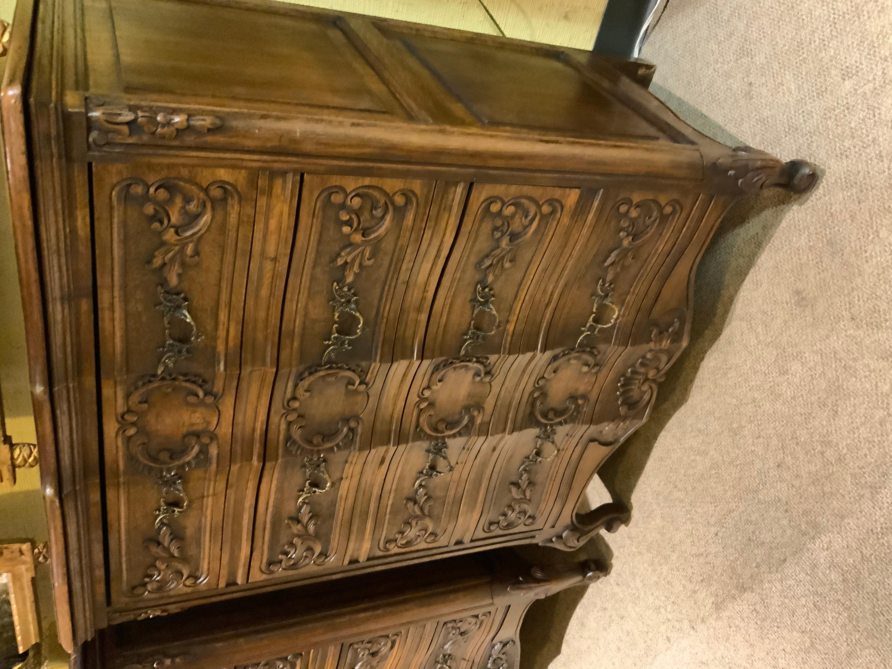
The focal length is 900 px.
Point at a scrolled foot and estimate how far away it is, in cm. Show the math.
Pixel: (763, 171)
Opposite edges: (714, 165), (817, 178)
Apparent size = √((817 − 714)² + (178 − 165)²) = 104 px
Actual size ≈ 15.0 cm
Depth = focal length × actual size ÷ apparent size = 900 × 15.0 ÷ 104 = 129.8 cm
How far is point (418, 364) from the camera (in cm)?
131.9
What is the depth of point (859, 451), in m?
1.29
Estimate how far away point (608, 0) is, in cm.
163.1
